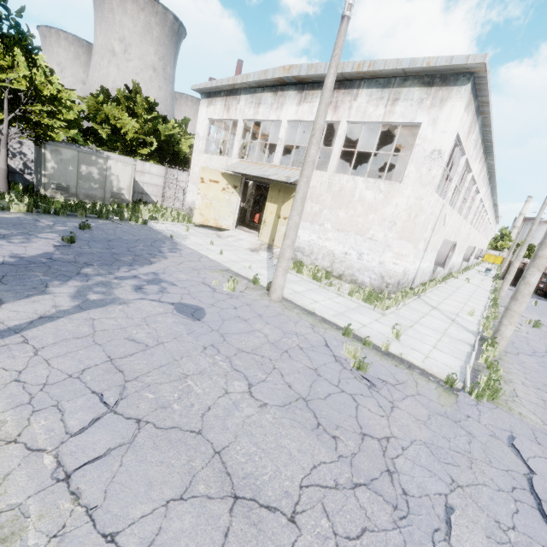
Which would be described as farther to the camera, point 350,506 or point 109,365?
point 109,365

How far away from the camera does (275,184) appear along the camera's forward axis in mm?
17469

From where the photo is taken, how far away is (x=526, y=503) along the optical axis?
407 centimetres

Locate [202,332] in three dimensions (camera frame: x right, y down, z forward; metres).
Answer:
(-1.69, 1.41, 6.48)

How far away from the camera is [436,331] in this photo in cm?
1060

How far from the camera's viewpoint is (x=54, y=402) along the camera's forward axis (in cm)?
382

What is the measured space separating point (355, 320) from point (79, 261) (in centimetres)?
950

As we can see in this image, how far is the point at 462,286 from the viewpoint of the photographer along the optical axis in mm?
23312

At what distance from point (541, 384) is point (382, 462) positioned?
7.59 m

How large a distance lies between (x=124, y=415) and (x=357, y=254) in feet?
41.5

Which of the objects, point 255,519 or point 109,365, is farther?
point 109,365

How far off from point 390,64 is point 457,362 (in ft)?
41.5

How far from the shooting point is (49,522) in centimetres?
261

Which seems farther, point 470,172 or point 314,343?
point 470,172

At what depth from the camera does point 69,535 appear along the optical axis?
2.55m

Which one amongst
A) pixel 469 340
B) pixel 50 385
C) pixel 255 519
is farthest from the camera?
pixel 469 340

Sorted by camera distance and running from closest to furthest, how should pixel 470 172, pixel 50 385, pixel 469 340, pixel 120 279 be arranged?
pixel 50 385, pixel 120 279, pixel 469 340, pixel 470 172

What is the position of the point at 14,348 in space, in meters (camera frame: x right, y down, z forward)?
(-4.38, 1.26, 4.62)

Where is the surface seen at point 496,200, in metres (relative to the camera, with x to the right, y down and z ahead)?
(29.69, -9.74, 36.47)

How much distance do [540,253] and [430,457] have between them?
29.4 ft

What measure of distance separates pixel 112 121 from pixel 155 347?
23050mm

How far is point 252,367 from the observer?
18.5 ft

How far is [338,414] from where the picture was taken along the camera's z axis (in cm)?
493
